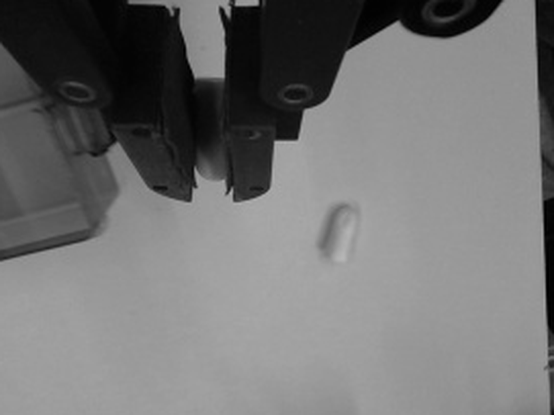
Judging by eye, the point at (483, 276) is 0.227 meters from the camera.
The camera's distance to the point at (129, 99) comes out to 0.063 meters.
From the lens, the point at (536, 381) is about 0.256 meters away.
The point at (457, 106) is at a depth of 0.193 meters.
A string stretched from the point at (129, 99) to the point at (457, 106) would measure 0.165 meters.
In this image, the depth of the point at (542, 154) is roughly 0.288 meters.
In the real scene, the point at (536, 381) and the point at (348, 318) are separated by 0.119 meters, point to point.
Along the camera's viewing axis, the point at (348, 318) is 0.232 meters out.
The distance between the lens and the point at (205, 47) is 0.176 meters.
